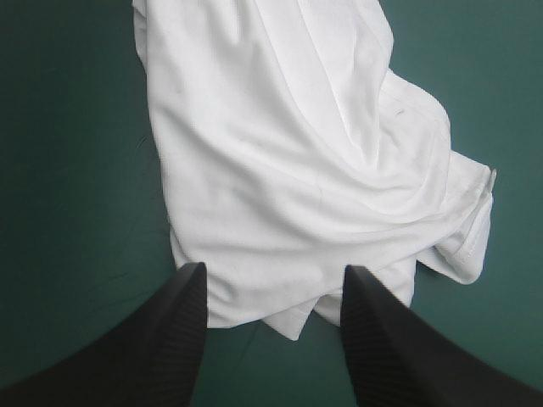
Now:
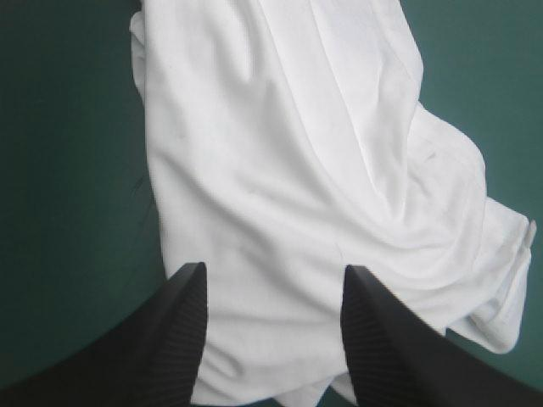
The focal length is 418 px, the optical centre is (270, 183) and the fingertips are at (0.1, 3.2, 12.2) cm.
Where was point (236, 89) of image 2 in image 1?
[227, 52]
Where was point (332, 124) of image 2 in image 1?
[311, 82]
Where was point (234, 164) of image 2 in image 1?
[226, 116]
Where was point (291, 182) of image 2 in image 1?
[276, 131]
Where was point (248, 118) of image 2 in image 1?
[237, 76]
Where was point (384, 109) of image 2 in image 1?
[359, 73]
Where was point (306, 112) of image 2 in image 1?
[289, 72]
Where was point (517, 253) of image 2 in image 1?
[480, 197]
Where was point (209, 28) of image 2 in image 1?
[202, 0]
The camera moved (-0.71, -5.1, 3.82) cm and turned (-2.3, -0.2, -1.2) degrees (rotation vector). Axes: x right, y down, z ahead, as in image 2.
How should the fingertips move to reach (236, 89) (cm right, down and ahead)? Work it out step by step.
Match in image 1: (227, 52)
Lens distortion: small
Without the rotation = (227, 52) rotated by (2.3, 0.2, 1.2) degrees = (231, 33)
Shift in y = 33 − 89 = -56 px
Pixels from centre = 33 − 183 = -150 px
Depth = (focal length × move down − pixels from centre × move ahead) ÷ shift = (418 × (-5.1) − (-150) × 3.82) ÷ (-56) = (-2131.8 − (-573)) ÷ (-56) = -1558.8 ÷ (-56) = 27.8 cm
Right of the camera = (x − centre x) × depth ÷ focal length = (236 − 270) × 27.8 ÷ 418 = -2.3 cm
Down from the camera = (y − centre y) × depth ÷ focal length = (89 − 183) × 27.8 ÷ 418 = -6.3 cm
From the fingertips = (right, down, depth) − fingertips = (-2.3, -6.3, 27.8) − (0.1, 3.2, 12.2) = (-2.4, -9.5, 15.6) cm
Would the fingertips close on that exact spot? no
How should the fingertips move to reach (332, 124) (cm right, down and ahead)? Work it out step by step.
Match in image 1: (311, 82)
Lens distortion: small
Without the rotation = (311, 82) rotated by (2.3, 0.2, 1.2) degrees = (315, 65)
Shift in y = 65 − 124 = -59 px
Pixels from centre = 65 − 183 = -118 px
Depth = (focal length × move down − pixels from centre × move ahead) ÷ shift = (418 × (-5.1) − (-118) × 3.82) ÷ (-59) = (-2131.8 − (-450.76)) ÷ (-59) = -1681.04 ÷ (-59) = 28.5 cm
Right of the camera = (x − centre x) × depth ÷ focal length = (332 − 270) × 28.5 ÷ 418 = 4.2 cm
Down from the camera = (y − centre y) × depth ÷ focal length = (124 − 183) × 28.5 ÷ 418 = -4.0 cm
From the fingertips = (right, down, depth) − fingertips = (4.2, -4.0, 28.5) − (0.1, 3.2, 12.2) = (4.1, -7.2, 16.3) cm
Would the fingertips close on that exact spot? no
